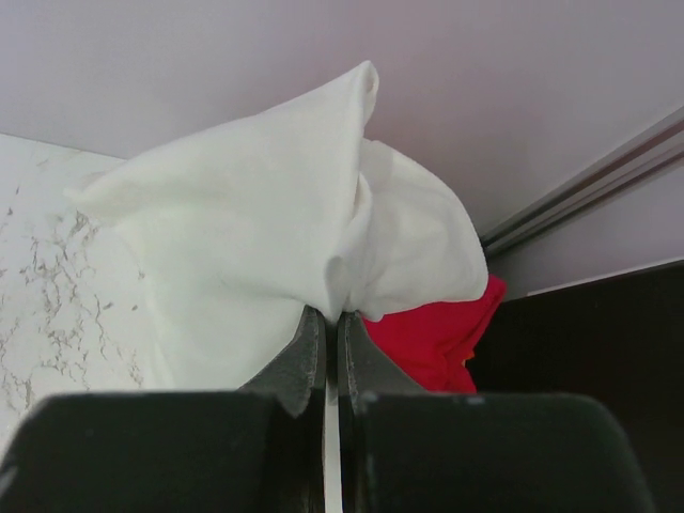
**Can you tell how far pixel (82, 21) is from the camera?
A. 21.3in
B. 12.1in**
B. 12.1in

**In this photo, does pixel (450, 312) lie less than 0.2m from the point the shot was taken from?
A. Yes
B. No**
B. No

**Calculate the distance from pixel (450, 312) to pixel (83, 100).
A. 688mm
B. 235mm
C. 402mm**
C. 402mm

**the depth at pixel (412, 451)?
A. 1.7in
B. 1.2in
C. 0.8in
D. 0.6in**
B. 1.2in

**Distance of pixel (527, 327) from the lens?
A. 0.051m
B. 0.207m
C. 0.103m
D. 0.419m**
D. 0.419m

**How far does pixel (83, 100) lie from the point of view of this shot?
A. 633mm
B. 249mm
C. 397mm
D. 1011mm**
C. 397mm

